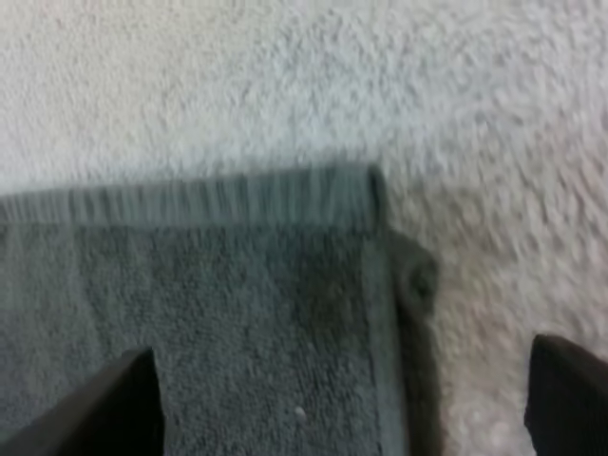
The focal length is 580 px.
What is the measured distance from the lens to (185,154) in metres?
0.180

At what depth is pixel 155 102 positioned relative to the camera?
18.5 centimetres

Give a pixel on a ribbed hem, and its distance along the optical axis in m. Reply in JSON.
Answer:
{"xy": [191, 199], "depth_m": 0.157}

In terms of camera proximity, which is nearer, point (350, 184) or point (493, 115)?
point (493, 115)

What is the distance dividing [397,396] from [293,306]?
0.103ft

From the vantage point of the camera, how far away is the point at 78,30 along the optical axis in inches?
8.13

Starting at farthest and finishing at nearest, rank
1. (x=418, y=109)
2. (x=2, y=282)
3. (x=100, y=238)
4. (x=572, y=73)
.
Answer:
(x=2, y=282), (x=100, y=238), (x=418, y=109), (x=572, y=73)

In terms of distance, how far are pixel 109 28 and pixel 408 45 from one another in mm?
117

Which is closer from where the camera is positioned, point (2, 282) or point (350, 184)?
point (350, 184)

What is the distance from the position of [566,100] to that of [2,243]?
207 millimetres

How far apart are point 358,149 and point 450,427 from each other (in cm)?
6.8

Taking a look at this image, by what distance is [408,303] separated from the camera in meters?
0.126

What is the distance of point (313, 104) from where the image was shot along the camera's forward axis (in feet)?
0.465

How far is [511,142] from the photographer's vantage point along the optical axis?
110mm

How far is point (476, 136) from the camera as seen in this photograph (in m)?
0.115

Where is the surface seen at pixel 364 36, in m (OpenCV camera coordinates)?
(0.012, -0.044, 0.128)

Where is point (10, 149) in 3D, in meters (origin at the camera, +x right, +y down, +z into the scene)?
(-0.138, -0.040, 0.269)

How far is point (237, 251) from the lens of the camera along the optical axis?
14.7 centimetres
